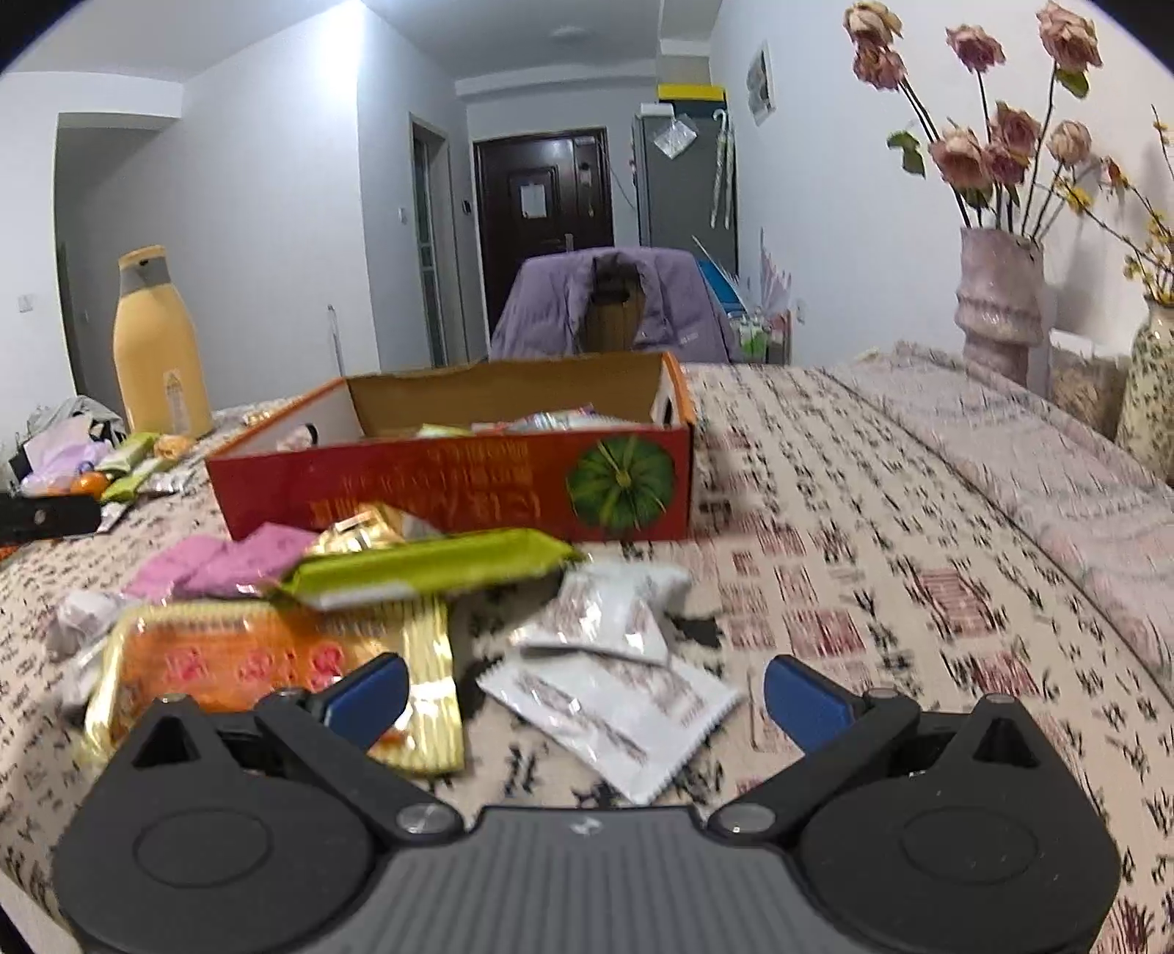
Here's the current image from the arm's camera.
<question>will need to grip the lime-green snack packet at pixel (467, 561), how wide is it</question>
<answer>About 2.5 cm, judging by the image.</answer>
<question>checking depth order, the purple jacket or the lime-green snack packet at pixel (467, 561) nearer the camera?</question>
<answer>It looks like the lime-green snack packet is nearer.</answer>
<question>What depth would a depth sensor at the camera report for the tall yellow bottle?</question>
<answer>That's 56.0 cm.</answer>
